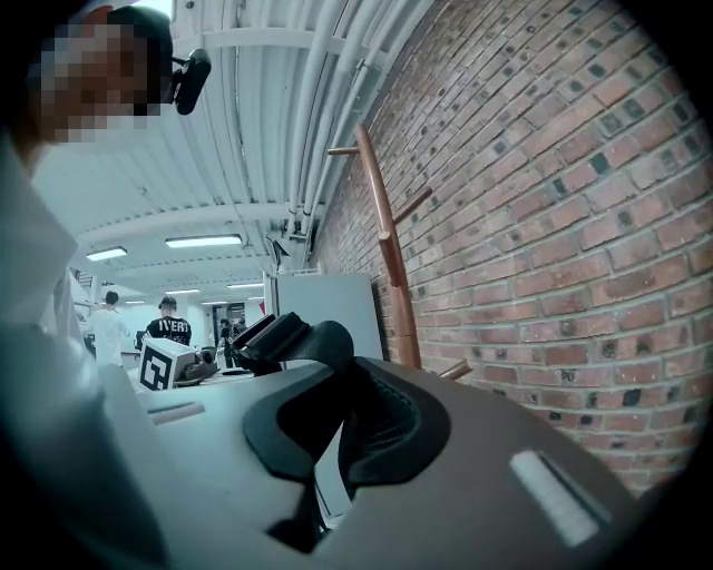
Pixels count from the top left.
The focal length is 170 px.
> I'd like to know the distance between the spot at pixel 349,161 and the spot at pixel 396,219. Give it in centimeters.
129.8 cm
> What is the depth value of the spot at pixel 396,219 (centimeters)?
27.8 cm
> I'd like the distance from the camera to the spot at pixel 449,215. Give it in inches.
19.4 in
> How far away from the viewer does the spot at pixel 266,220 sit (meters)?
2.457 m
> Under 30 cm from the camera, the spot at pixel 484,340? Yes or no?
no
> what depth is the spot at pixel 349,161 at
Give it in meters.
1.222 m
